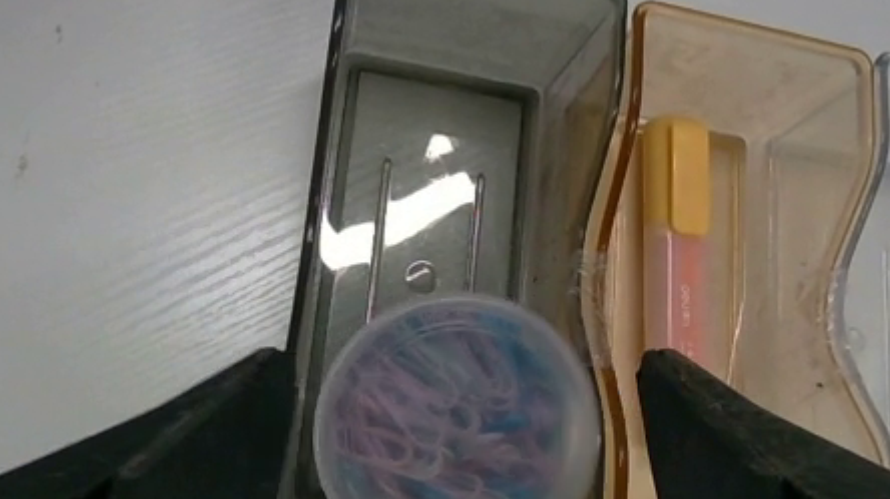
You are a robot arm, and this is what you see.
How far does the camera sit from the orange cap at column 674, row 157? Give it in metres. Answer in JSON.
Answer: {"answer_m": 0.261}
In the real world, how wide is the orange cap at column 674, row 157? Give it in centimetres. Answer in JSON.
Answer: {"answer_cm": 2.2}
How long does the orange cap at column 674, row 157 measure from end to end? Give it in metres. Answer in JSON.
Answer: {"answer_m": 0.039}
